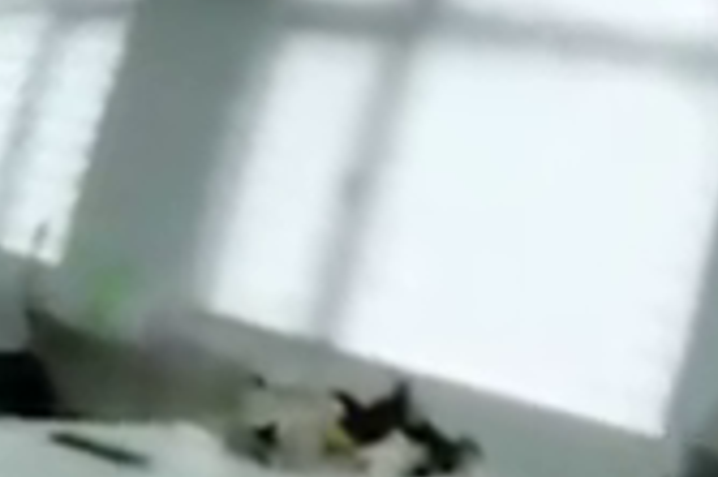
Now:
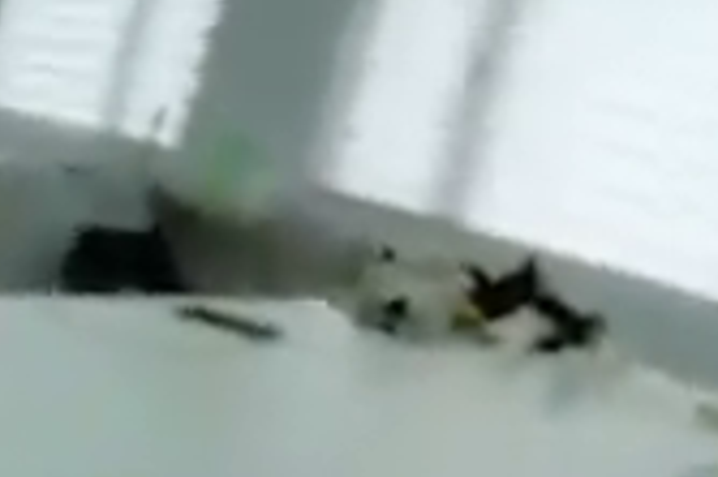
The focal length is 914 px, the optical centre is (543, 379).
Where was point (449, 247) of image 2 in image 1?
[319, 372]
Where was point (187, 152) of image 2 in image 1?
[66, 270]
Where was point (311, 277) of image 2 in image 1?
[184, 402]
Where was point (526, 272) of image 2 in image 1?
[396, 398]
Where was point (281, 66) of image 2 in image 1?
[159, 184]
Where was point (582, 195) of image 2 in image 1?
[454, 313]
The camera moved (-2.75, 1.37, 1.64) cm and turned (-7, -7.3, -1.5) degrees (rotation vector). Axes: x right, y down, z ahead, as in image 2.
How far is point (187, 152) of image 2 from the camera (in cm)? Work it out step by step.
In image 1: (66, 270)
Lens distortion: too large to triangulate
Estimated depth ≈ 322.3 cm
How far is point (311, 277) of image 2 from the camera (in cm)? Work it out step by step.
In image 1: (184, 402)
Lens distortion: too large to triangulate
Estimated depth ≈ 280.3 cm
